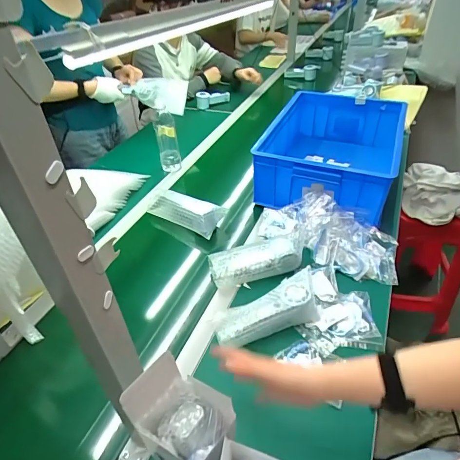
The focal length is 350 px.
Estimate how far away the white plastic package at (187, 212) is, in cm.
93.3
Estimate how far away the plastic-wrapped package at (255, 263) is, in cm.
77.2
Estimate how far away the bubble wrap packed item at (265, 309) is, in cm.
67.2
